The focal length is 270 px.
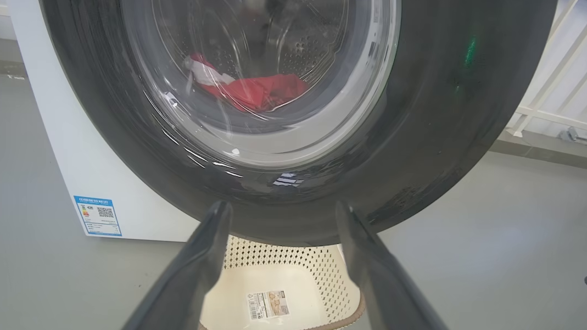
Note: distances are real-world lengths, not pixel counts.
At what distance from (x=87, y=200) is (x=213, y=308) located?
320 mm

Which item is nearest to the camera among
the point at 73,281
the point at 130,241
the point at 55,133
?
the point at 55,133

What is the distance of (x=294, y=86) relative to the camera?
0.481 meters

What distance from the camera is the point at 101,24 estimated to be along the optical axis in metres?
0.316

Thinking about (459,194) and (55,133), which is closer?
(55,133)

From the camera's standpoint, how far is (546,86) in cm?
149.1

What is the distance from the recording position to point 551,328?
0.641 metres

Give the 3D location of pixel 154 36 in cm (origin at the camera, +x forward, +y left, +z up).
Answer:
(37.8, 19.5, 18.1)

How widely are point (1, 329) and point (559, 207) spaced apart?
1.849 metres

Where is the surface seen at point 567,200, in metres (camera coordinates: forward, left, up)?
(1.248, -1.300, -0.165)

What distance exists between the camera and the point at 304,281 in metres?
0.593

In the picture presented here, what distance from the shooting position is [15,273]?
0.465 meters

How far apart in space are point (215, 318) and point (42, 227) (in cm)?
45.3

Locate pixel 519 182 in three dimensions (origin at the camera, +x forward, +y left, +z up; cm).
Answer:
(127.9, -107.7, -8.5)

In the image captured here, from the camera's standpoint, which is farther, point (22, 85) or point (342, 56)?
point (22, 85)

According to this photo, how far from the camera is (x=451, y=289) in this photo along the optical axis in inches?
26.63

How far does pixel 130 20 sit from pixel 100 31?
0.135 ft

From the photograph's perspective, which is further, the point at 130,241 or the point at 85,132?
the point at 130,241

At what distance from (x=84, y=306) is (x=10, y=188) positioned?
0.425m

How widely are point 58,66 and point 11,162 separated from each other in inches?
23.19

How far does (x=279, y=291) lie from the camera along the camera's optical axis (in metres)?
0.561

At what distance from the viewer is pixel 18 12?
0.314 meters

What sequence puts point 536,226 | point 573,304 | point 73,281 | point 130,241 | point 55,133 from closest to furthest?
1. point 55,133
2. point 73,281
3. point 130,241
4. point 573,304
5. point 536,226
